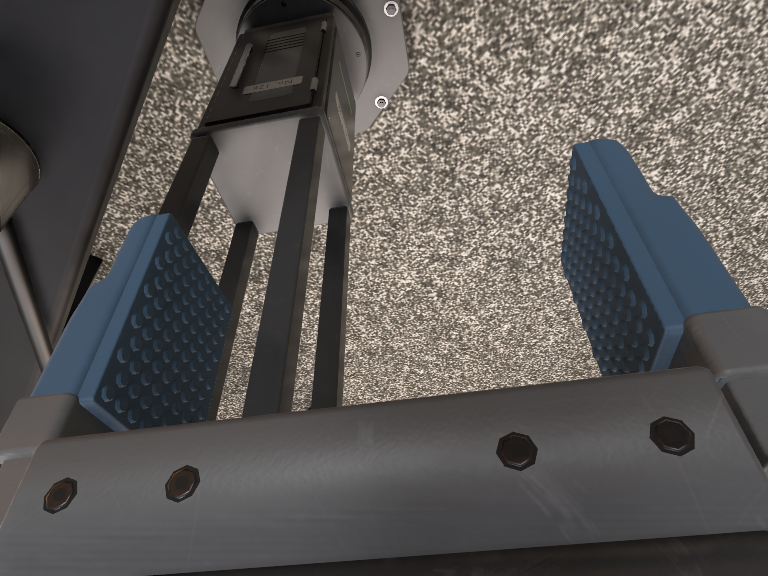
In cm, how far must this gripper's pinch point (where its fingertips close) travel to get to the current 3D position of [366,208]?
116.4

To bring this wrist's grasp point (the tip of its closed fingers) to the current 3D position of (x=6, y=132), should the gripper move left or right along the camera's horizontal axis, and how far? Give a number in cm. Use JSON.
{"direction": "left", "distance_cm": 23.4}

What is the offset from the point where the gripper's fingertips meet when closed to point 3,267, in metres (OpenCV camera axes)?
(-0.293, -0.003, 0.260)

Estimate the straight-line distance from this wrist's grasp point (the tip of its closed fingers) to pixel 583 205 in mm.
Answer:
50

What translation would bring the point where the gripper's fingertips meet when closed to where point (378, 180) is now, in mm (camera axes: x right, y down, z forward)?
(-12, -246, 1086)

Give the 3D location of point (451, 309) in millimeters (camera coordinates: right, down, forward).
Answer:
(211, 67, 1577)

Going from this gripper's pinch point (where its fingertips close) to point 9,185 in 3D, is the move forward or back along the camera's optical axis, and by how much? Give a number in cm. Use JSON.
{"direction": "forward", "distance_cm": 17.9}

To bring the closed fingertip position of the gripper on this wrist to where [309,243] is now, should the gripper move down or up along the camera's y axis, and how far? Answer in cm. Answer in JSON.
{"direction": "up", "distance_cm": 2.8}

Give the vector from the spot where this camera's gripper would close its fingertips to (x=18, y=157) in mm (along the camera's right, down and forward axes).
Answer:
(-229, -69, 188)

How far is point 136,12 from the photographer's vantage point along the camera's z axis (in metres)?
0.272

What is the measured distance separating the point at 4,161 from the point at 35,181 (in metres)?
0.034

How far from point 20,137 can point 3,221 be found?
0.185 ft

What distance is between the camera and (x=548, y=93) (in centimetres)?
106.2

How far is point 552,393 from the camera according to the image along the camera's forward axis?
6.5 cm

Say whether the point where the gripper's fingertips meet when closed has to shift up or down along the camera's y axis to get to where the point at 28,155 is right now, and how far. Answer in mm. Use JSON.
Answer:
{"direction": "up", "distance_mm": 73}

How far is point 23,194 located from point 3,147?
3.1cm

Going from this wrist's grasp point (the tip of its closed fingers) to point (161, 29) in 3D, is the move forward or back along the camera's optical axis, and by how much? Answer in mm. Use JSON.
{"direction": "forward", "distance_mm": 154}

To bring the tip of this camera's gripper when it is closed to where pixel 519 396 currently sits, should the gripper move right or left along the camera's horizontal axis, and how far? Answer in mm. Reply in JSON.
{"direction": "right", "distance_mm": 19}

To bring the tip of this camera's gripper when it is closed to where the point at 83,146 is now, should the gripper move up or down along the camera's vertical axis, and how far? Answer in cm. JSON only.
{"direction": "up", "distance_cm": 8.0}

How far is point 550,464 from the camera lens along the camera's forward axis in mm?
59
